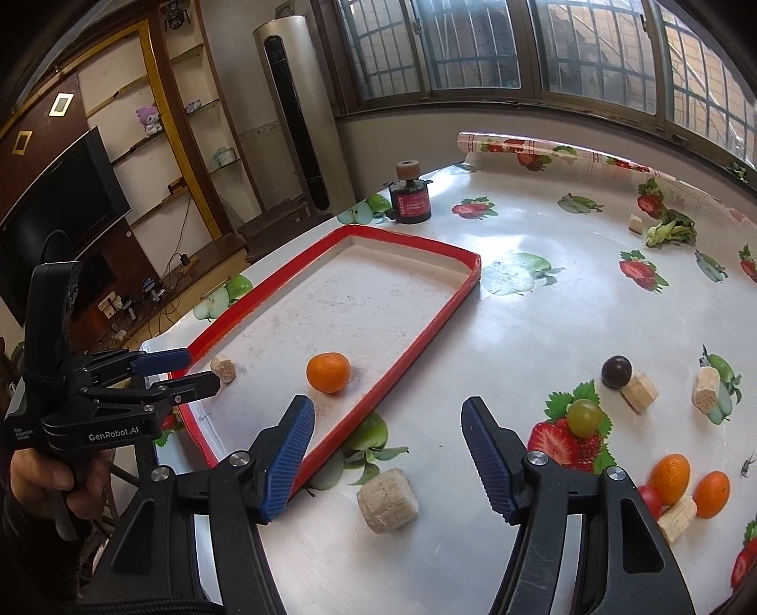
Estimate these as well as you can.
Looking at the red-rimmed tray and the beige cylinder block @ (387, 500), the one further back is the red-rimmed tray.
In camera coordinates, the dark grape @ (616, 372) has a depth of 0.165 meters.
The cork lid is at a depth of 0.360 meters.
Between the orange and the small beige block @ (224, 368), the object deeper in the scene is the small beige block.
Going straight from the beige cylinder block @ (387, 500) to the small beige block @ (224, 368) covers 0.200 meters.
The real-world distance between the red-rimmed tray @ (417, 350) and the orange @ (328, 372) is approximately 0.070 meters.
